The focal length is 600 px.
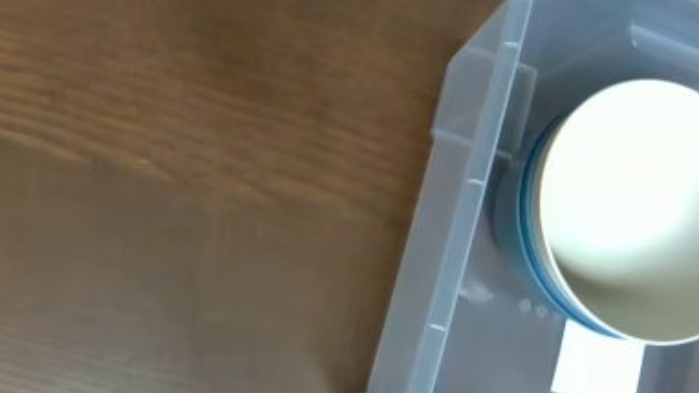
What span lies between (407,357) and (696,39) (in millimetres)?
278

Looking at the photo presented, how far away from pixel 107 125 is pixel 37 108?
0.160 ft

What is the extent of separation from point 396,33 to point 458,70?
6.5cm

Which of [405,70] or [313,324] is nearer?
[313,324]

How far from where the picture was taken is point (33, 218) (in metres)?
0.384

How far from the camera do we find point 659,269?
450 mm

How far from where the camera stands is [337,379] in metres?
0.439

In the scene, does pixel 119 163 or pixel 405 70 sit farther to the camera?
pixel 405 70

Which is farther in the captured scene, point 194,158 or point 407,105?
point 407,105

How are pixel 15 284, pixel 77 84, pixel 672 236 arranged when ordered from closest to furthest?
1. pixel 15 284
2. pixel 77 84
3. pixel 672 236

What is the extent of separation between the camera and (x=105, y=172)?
0.403 meters

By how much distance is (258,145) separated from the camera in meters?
0.439

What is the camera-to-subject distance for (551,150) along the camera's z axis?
15.48 inches

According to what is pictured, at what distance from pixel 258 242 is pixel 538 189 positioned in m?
0.192

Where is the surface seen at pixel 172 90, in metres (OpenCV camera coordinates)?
(-0.129, -0.077, 0.424)

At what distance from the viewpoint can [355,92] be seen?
0.467m

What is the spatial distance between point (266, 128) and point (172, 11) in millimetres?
110

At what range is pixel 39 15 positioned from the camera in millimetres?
400

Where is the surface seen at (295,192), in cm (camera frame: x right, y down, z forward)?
(-4.1, -0.3, 44.4)

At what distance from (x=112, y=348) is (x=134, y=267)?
0.058m

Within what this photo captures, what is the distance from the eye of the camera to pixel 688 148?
17.50 inches

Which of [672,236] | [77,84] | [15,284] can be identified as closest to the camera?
[15,284]

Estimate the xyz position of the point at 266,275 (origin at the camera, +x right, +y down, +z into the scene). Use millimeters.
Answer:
(-62, 58, 431)
